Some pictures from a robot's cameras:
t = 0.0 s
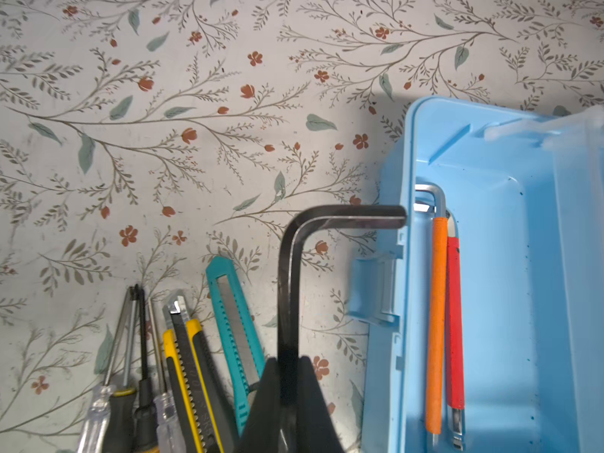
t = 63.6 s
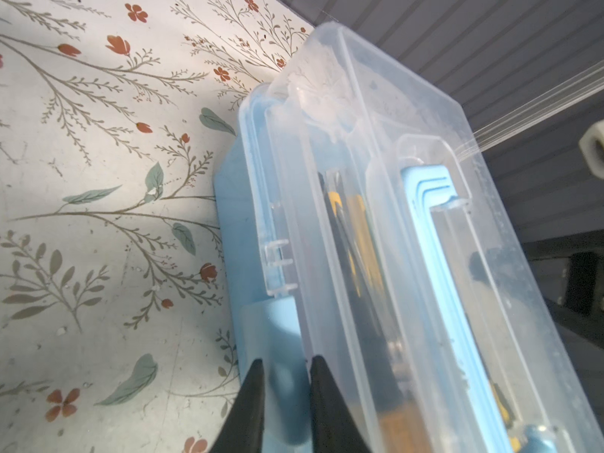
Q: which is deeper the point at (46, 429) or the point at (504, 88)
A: The point at (504, 88), I'd say.
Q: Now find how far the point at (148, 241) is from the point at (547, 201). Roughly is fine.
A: It's about 77 centimetres.
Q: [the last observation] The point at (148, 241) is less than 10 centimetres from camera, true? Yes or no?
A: no
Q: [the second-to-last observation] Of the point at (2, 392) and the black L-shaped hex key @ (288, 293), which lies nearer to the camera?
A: The black L-shaped hex key @ (288, 293) is in front.
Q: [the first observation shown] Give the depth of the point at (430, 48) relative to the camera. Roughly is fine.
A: 30 centimetres or so.
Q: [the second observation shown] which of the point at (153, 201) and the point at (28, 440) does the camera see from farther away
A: Probably the point at (153, 201).
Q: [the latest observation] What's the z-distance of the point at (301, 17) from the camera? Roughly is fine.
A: It's roughly 36 centimetres from the lens.
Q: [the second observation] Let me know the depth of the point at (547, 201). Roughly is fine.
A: Close to 59 centimetres.
